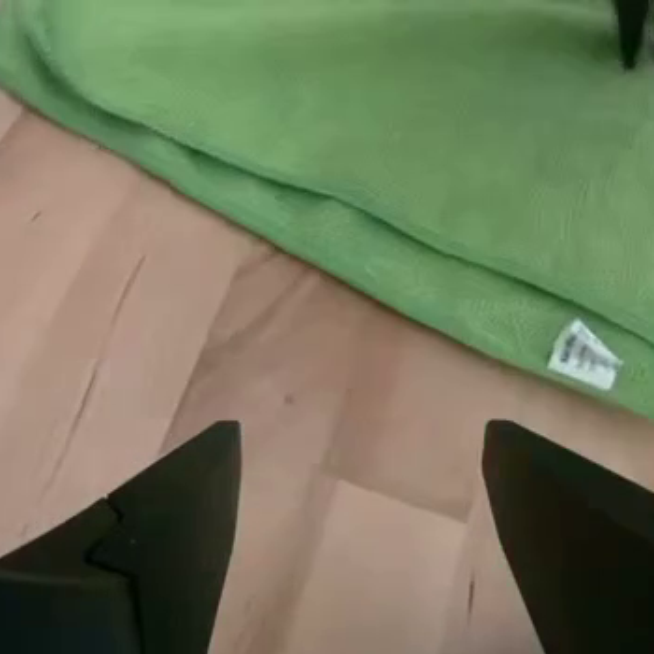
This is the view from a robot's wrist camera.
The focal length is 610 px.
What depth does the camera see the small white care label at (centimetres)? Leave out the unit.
20.5
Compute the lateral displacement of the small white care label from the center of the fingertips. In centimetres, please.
right 8.1
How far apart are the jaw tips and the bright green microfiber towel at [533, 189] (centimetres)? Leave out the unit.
16.2
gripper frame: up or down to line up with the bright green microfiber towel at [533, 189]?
up
